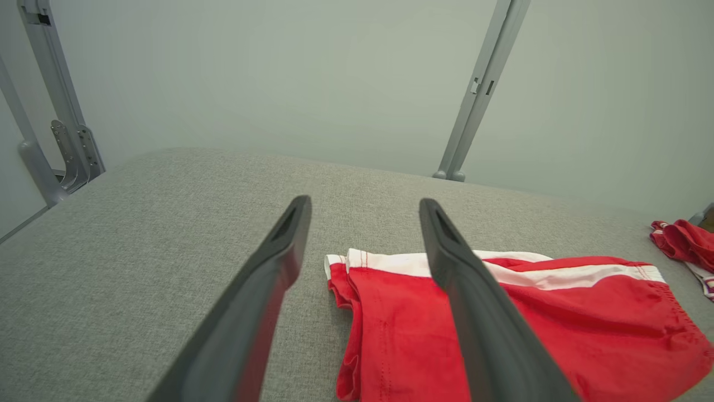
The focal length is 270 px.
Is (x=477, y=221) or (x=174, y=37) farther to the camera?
(x=174, y=37)

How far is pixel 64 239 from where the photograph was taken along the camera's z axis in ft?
0.718

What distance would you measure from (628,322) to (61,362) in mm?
383

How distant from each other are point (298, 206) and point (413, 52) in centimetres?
57.5

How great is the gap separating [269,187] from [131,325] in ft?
0.595

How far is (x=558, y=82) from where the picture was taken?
1.985ft

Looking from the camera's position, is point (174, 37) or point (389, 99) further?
point (389, 99)

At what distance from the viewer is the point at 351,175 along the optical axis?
1.268ft

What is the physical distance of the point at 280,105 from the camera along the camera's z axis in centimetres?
58.9

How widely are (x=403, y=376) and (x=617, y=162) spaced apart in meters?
0.876

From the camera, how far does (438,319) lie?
19.2cm

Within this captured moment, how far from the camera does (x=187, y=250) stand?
22.9 centimetres

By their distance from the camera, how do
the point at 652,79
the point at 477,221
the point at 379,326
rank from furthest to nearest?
the point at 652,79, the point at 477,221, the point at 379,326

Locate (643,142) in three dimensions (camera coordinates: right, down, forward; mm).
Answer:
(733, -131, 662)

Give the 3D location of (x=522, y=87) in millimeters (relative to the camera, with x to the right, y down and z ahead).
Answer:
(384, -243, 620)

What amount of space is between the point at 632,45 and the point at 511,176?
14.84 inches

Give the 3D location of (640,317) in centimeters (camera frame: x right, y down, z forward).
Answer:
(21.5, 9.4, 19.4)

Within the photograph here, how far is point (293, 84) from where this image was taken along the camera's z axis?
0.567 metres

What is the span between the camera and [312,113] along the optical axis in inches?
24.03

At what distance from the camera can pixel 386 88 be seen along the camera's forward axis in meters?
0.605

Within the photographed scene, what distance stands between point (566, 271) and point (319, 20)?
54.4cm

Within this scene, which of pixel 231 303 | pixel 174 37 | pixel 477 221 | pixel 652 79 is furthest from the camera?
pixel 652 79

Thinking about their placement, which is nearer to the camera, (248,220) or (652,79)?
(248,220)
